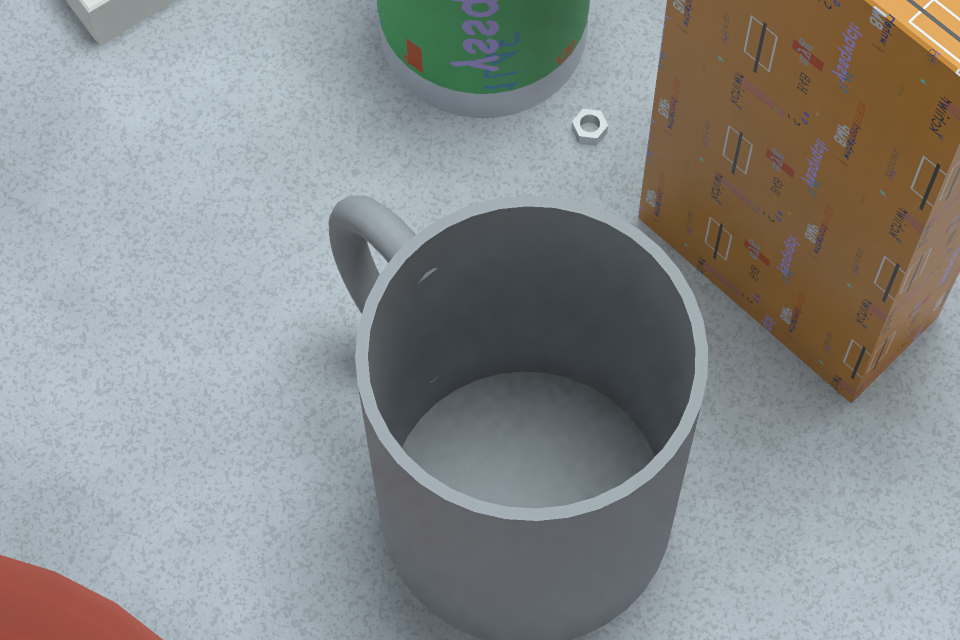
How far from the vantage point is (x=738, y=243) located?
1.934 ft

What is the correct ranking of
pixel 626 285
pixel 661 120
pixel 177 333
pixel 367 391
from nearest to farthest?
pixel 367 391
pixel 626 285
pixel 661 120
pixel 177 333

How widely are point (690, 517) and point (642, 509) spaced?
96 millimetres

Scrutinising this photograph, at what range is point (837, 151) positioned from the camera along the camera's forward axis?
50.9 centimetres

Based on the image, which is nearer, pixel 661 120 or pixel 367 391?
pixel 367 391

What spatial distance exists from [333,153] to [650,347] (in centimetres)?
14.2

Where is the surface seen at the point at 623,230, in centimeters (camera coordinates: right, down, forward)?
(3.5, -2.2, 50.9)

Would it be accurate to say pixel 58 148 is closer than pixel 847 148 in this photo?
No

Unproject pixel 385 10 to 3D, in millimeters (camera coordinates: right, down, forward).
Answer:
(-28, -92, 624)

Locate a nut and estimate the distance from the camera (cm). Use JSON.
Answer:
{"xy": [589, 118], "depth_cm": 64.4}

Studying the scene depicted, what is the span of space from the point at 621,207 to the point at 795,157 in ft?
0.37

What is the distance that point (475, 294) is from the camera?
55.3cm

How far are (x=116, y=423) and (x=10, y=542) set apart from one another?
0.04m

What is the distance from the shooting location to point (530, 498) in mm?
593

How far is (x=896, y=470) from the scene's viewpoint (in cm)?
60.0

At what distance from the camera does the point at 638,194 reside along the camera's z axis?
63.6 centimetres

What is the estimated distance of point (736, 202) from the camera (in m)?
0.57

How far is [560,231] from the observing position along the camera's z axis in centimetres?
52.2
